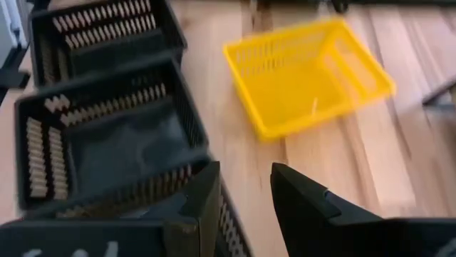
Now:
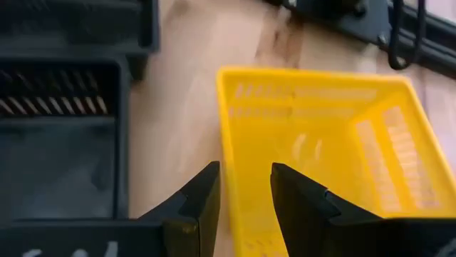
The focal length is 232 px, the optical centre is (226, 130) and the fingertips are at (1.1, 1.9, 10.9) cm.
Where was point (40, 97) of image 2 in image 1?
[127, 94]
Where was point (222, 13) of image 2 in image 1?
[212, 16]
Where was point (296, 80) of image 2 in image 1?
[274, 40]
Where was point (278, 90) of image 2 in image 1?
[264, 49]
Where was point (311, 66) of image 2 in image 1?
[281, 28]
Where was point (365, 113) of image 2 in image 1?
[324, 49]
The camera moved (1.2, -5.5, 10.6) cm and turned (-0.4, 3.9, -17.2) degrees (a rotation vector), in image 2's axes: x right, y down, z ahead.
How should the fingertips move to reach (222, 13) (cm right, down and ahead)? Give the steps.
In image 1: (212, 16)
Lens distortion: small
With the camera's turn undone = (212, 16) rotated by (0.4, -3.9, 17.2) degrees = (231, 12)
Parallax in x = 231 - 222 = 9 px, too small to triangulate
Estimated depth ≈ 23.6 cm
Right of the camera = (x - centre x) × depth / focal length = (222 - 226) × 23.6 / 232 = -0.4 cm
Down from the camera = (y - centre y) × depth / focal length = (13 - 130) × 23.6 / 232 = -11.9 cm
From the fingertips = (right, down, depth) - fingertips = (-0.4, -11.9, 23.6) - (1.1, 1.9, 10.9) = (-1.5, -13.8, 12.7) cm
Between the fingers? no
